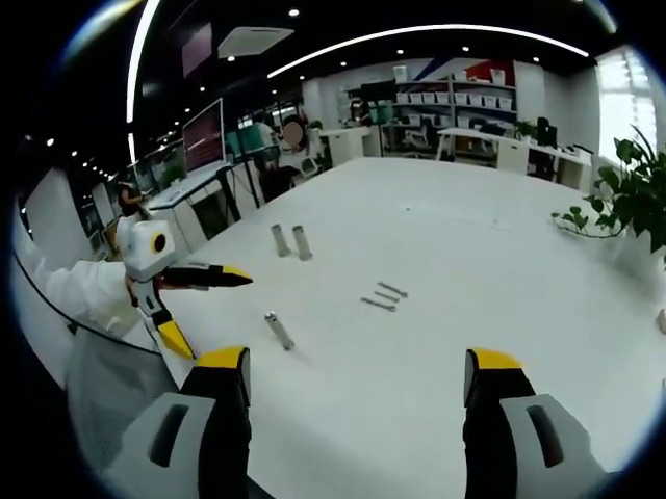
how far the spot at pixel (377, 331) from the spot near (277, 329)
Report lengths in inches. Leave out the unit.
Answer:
5
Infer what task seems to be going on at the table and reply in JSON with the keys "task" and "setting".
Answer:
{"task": "picking up or sorting small metal parts with grippers", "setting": "white table in an office or workshop"}
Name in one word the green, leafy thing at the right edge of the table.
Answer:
Plant
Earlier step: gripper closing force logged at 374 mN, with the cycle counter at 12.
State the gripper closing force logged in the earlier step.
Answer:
374 mN
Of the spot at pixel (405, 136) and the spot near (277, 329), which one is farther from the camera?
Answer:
spot at pixel (405, 136)
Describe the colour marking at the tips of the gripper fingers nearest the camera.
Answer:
The dark fingers have bright yellow tips.
